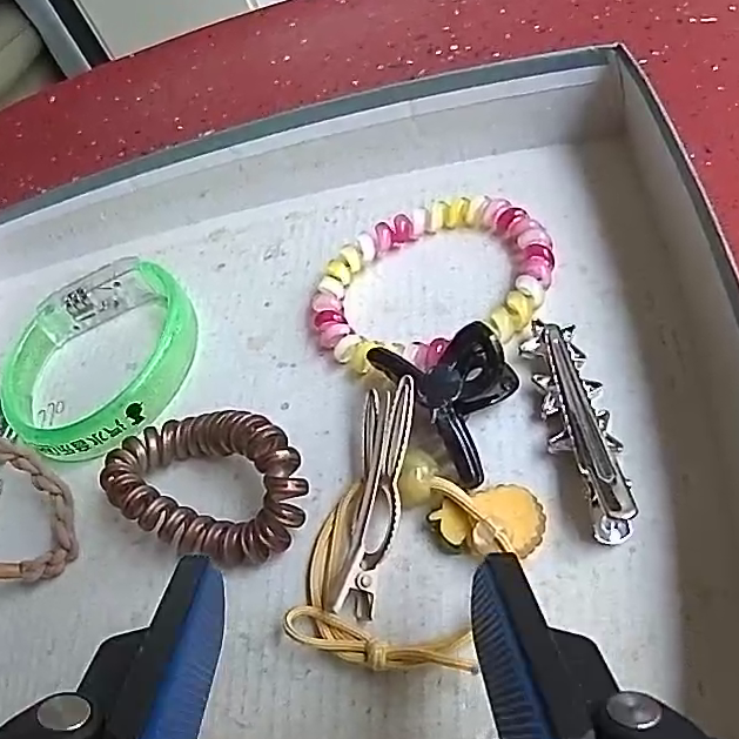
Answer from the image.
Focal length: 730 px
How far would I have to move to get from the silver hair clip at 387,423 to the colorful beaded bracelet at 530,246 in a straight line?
About 70 millimetres.
